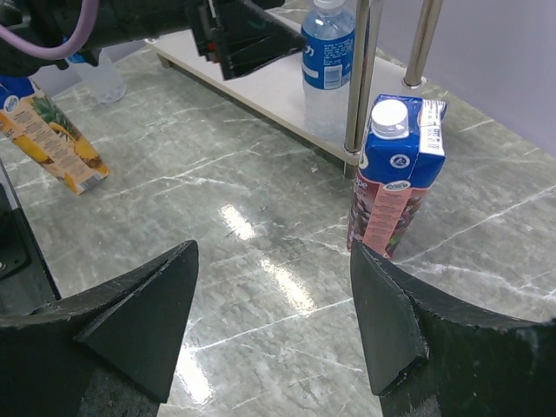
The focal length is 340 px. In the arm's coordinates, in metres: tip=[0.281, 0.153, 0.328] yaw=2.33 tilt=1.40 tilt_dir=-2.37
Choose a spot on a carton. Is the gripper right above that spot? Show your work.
Carton: pixel (395, 178)
Spot straight below the gripper: (307, 349)
Offset right in the image ≈ 0.092 m
Offset up in the image ≈ 0.118 m
Image right, in the arm's axes = (cos(yaw), sin(yaw)) = (cos(2.33), sin(2.33)) = (-0.688, 0.725)
Image up, in the arm's axes = (-sin(yaw), cos(yaw)) = (-0.725, -0.688)
Move = offset right * image right + offset up * image up = 0.092 * (-0.688, 0.725) + 0.118 * (-0.725, -0.688) = (-0.149, -0.014) m
Goal = tip + move = (0.281, 0.153) + (-0.149, -0.014) = (0.132, 0.139) m
Distance to move = sqrt((-0.149)^2 + (-0.014)^2) = 0.150 m
Lined up (within 0.02 m)? 0.150 >= 0.02, so no
